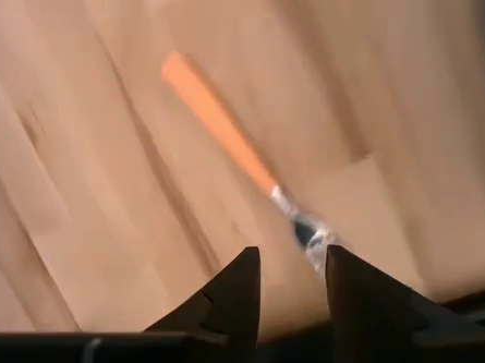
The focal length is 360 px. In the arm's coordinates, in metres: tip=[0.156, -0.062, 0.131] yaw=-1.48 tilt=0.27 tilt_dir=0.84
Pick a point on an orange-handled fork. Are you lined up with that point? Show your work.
Orange-handled fork: pixel (315, 236)
Going straight down, the gripper lands at: (315, 192)
Error right in the picture ≈ 0.000 m
Error up in the picture ≈ -0.030 m
Picture right, in the arm's axes = (cos(yaw), sin(yaw)) = (cos(-1.48), sin(-1.48)) = (0.091, -0.996)
Picture up, in the arm's axes = (-sin(yaw), cos(yaw)) = (0.996, 0.091)
Move = error right × picture right + error up × picture up = 0.000 × (0.091, -0.996) + (-0.030) × (0.996, 0.091) = (-0.030, -0.003) m
Goal = tip + move = (0.156, -0.062) + (-0.030, -0.003) = (0.126, -0.065) m
Length of the move = √((-0.030)² + (-0.003)²) = 0.030 m
Lined up (within 0.02 m)? 0.030 ≥ 0.02, so no
